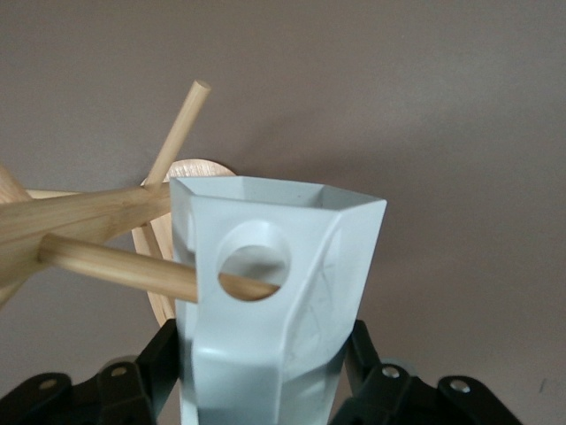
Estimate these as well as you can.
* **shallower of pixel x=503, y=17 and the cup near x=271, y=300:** The cup near x=271, y=300
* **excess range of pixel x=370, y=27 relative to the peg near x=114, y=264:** 25 cm
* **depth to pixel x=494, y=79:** 38 cm
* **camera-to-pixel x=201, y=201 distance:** 12 cm
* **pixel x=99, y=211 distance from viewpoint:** 15 cm
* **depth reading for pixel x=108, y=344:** 37 cm
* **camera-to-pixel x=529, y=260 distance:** 41 cm
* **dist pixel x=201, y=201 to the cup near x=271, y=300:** 4 cm
